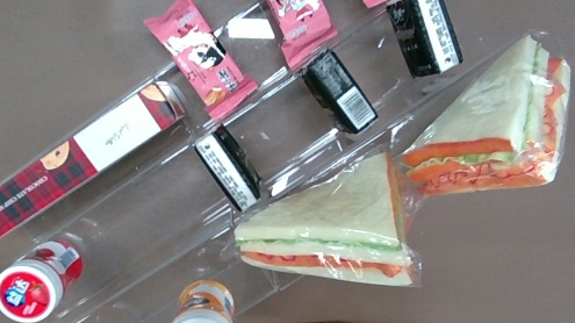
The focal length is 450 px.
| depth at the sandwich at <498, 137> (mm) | 287 |
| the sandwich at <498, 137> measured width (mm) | 132 |
